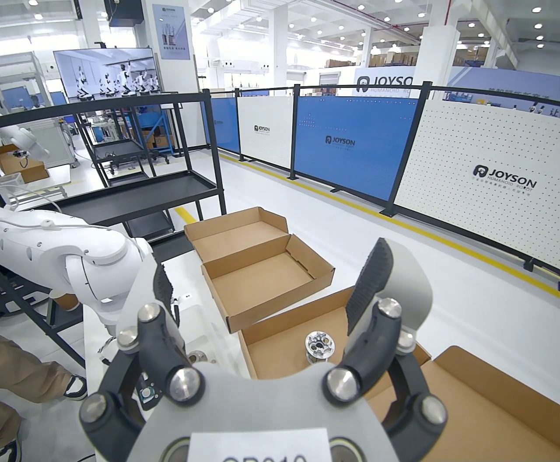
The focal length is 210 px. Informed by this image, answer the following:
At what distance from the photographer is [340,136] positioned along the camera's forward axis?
1.90 meters

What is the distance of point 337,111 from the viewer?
185.6 centimetres

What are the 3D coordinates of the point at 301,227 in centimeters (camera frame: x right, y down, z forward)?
(20.5, 2.8, 163.6)

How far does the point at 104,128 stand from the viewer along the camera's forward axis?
3.74m

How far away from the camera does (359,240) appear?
4.881 feet

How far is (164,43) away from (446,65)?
4.76 meters

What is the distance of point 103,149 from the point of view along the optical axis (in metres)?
1.71

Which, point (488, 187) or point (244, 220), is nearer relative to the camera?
point (244, 220)

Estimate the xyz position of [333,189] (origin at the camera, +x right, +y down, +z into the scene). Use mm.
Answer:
(623, -360, 2244)

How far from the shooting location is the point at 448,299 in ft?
3.42

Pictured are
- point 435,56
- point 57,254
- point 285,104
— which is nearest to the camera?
point 57,254

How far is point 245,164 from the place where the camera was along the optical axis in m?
3.17

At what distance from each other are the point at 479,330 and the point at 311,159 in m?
1.86

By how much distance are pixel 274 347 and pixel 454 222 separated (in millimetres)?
1593

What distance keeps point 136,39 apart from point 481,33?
6294 millimetres

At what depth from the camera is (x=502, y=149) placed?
110.8 centimetres

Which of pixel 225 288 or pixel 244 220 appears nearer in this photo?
pixel 225 288

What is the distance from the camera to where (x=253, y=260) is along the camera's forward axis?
2.207ft

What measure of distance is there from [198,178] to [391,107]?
4.754 ft

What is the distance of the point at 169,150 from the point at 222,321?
3.95 meters

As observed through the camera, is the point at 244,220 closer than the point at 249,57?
Yes

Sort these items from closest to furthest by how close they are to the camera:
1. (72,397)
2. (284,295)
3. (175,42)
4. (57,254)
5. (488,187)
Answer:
(57,254)
(284,295)
(72,397)
(488,187)
(175,42)

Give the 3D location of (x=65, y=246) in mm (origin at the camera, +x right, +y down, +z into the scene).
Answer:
(-247, 26, 245)
